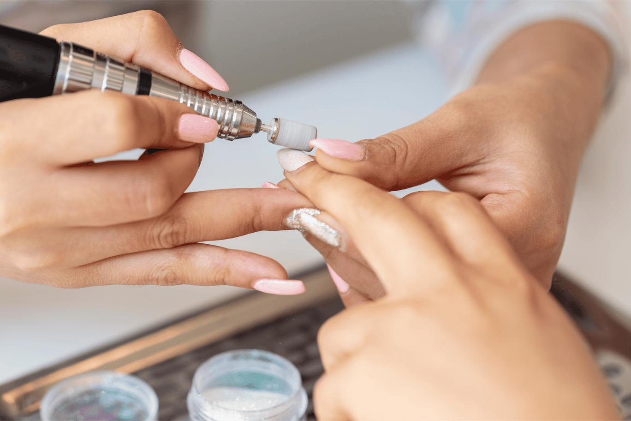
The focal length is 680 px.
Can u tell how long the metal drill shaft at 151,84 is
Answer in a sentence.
The longest visible dimension of the metal drill shaft at 151,84 is 72 mm.
